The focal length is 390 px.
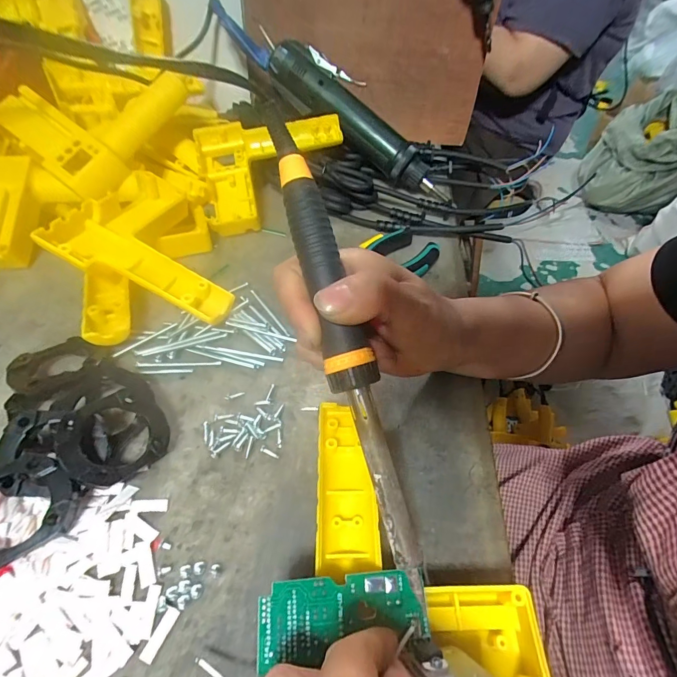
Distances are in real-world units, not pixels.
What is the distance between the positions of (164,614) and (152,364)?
16.2 centimetres

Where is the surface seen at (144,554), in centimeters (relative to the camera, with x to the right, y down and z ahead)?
(-10.8, 12.0, 21.2)

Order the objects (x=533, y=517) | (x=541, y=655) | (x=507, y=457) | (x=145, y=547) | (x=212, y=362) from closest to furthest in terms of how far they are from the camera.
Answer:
(x=541, y=655), (x=145, y=547), (x=212, y=362), (x=533, y=517), (x=507, y=457)

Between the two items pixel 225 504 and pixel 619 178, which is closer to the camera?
pixel 225 504

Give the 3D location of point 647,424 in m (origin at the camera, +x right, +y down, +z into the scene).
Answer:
(0.906, 0.254, 1.105)

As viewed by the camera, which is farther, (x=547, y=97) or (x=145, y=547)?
(x=547, y=97)

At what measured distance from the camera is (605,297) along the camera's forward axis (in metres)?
0.30

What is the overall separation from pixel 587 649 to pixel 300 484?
26.8cm

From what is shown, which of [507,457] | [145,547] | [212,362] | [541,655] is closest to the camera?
[541,655]

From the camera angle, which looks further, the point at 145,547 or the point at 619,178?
the point at 619,178

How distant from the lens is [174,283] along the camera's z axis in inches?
12.33

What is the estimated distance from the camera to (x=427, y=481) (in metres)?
0.24

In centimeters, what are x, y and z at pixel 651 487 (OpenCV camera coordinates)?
(18.9, 9.0, 22.6)

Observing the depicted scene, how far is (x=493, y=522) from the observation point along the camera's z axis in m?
0.23

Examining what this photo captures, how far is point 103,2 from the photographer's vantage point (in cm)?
44.8

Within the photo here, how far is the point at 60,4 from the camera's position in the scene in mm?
435

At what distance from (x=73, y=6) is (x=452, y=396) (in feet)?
1.86

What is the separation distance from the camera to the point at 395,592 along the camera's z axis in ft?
0.59

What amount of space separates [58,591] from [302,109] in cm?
46.2

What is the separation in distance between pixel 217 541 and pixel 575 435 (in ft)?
3.76

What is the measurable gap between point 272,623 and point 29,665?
0.12m

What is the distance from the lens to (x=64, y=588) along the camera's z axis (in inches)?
7.86

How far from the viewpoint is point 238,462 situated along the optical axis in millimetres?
249
